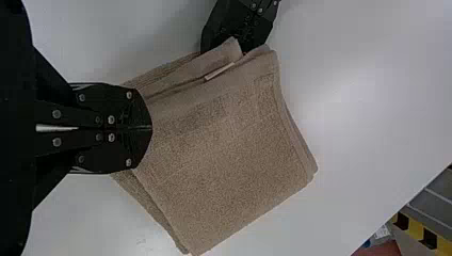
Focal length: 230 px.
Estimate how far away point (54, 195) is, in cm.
22.8
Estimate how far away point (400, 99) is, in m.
0.363
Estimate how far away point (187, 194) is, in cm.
23.8
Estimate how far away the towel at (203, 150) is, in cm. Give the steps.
Real size ≈ 18.8 cm
Endpoints: (120, 184), (290, 116)
Apparent size = √((290 - 120)² + (184 - 116)²) = 183 px
Distance = focal length · real size / apparent size = 230 · 18.8 / 183 = 23.6 cm
